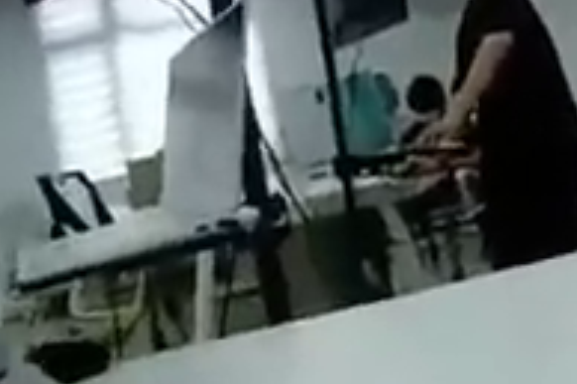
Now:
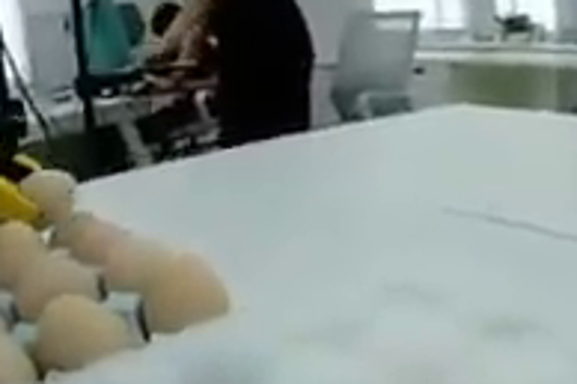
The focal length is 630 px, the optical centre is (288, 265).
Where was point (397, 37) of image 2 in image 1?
out of view
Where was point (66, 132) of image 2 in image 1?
[324, 215]
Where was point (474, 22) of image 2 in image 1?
out of view
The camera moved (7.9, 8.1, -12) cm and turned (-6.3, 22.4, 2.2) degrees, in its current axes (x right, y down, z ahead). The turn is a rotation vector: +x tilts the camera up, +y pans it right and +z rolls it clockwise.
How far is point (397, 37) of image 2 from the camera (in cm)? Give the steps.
In image 1: out of view, so can't triangulate
Estimated depth ≈ 239.2 cm
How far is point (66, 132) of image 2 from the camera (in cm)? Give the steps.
In image 1: (324, 215)
Lens distortion: too large to triangulate
Estimated depth ≈ 212.5 cm
